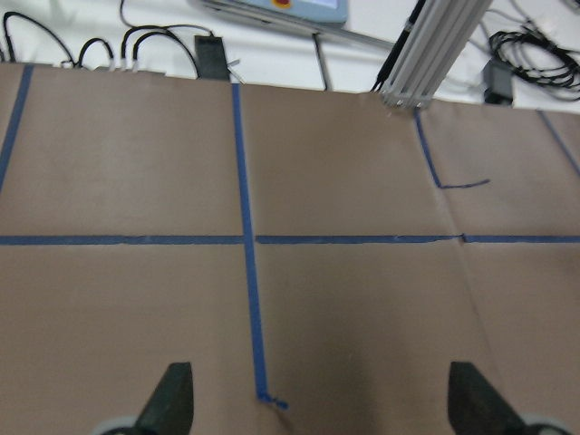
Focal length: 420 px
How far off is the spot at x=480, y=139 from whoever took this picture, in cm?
50 centimeters or so.

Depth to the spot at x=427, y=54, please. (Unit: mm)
492 millimeters, roughly.

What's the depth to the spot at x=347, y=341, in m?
Close to 0.38 meters.

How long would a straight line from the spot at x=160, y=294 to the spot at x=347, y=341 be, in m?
Looks like 0.17 meters.

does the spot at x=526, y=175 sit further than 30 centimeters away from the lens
Yes.

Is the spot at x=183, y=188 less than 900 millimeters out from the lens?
Yes.

